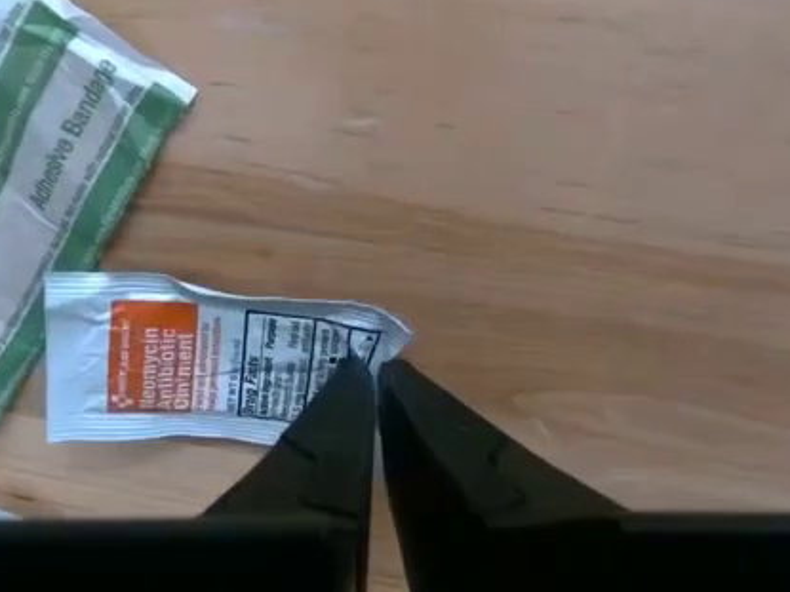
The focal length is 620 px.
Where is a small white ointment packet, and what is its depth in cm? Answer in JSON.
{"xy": [202, 366], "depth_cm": 10.2}
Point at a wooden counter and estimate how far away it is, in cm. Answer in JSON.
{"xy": [617, 143], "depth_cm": 8.5}
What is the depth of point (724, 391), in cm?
9.5
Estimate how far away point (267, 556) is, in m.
0.04
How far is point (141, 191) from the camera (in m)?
0.09
